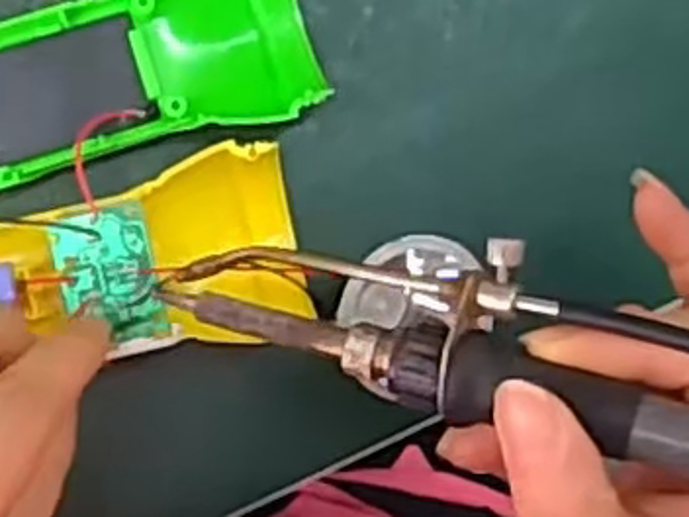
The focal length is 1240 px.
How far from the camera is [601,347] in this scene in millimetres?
268

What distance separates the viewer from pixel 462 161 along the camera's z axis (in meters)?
0.36

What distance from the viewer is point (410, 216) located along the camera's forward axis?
0.36 m

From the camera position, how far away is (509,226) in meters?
0.36

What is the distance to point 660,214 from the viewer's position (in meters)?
0.31

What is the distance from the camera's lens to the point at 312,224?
1.165 feet

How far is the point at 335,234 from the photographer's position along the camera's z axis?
356 millimetres

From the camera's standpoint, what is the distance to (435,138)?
0.36 meters

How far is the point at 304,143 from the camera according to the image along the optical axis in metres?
0.36
